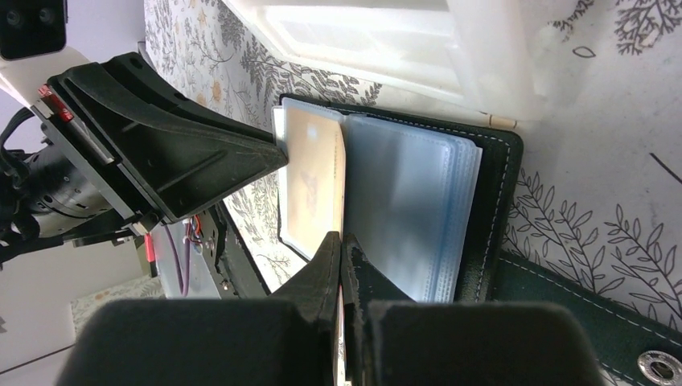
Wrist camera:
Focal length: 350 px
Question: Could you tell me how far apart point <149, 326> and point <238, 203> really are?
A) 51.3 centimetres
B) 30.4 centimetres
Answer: B) 30.4 centimetres

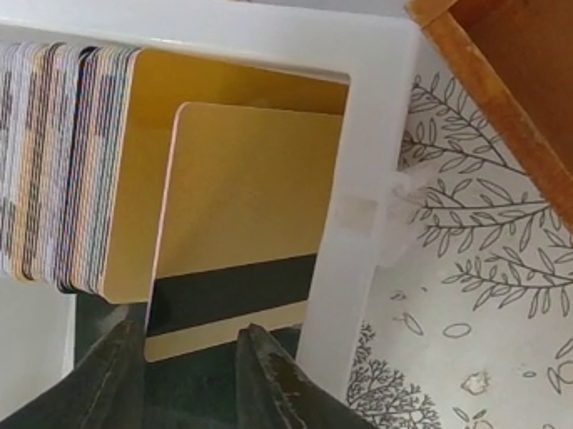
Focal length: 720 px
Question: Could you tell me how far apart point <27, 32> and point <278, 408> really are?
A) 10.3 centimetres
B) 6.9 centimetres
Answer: A) 10.3 centimetres

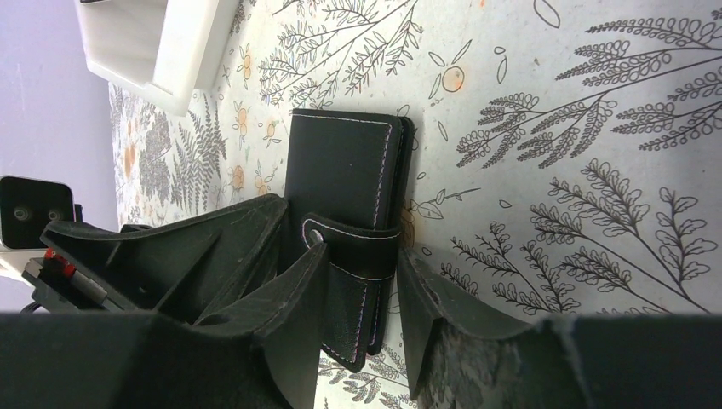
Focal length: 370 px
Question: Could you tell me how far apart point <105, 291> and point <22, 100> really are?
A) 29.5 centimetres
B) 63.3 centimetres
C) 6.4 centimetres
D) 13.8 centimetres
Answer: B) 63.3 centimetres

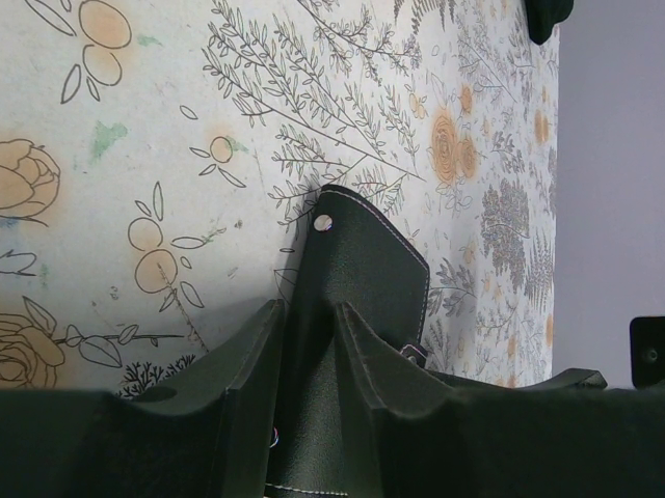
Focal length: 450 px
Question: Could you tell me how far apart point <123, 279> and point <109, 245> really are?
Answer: 0.9 centimetres

